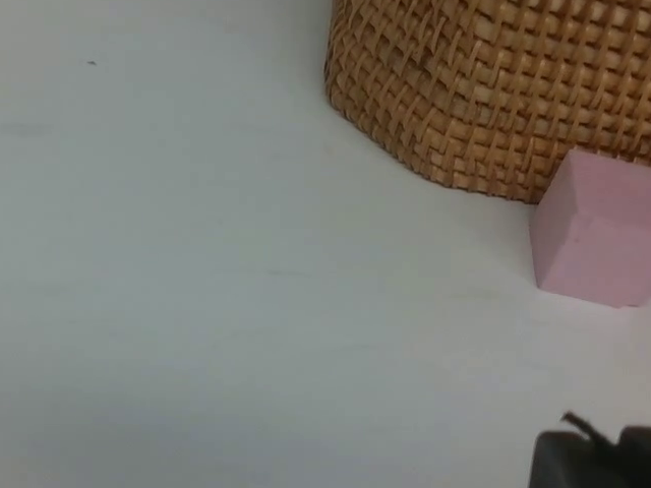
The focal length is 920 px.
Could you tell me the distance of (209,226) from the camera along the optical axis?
0.988 ft

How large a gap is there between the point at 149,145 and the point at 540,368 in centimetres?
15.2

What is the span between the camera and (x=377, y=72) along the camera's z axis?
1.116 ft

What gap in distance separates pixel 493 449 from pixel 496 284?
69 millimetres

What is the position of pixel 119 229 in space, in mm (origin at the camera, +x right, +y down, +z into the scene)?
(-66, -5, 291)

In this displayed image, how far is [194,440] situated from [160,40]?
19.8cm

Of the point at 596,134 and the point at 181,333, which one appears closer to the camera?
the point at 181,333

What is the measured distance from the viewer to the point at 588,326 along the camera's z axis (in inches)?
12.15

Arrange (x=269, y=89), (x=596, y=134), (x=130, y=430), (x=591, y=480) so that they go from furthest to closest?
(x=269, y=89) → (x=596, y=134) → (x=130, y=430) → (x=591, y=480)

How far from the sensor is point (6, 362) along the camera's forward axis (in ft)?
0.794

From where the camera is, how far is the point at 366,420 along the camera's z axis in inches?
10.13

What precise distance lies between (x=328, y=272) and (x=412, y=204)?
5.3 cm

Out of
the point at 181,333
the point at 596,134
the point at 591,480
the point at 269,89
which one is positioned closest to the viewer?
the point at 591,480

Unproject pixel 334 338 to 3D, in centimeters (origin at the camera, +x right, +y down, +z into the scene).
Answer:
(0.3, 2.8, 27.8)

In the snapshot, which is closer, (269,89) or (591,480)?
(591,480)

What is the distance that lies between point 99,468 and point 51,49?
0.632 ft

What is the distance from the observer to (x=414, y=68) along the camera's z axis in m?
0.326

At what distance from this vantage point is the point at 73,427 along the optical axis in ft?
0.762

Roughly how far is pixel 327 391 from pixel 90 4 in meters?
0.215

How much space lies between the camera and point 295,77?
379 mm

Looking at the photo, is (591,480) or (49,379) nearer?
(591,480)

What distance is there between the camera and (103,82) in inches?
13.62

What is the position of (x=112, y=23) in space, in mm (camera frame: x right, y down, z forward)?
(-89, -92, 379)
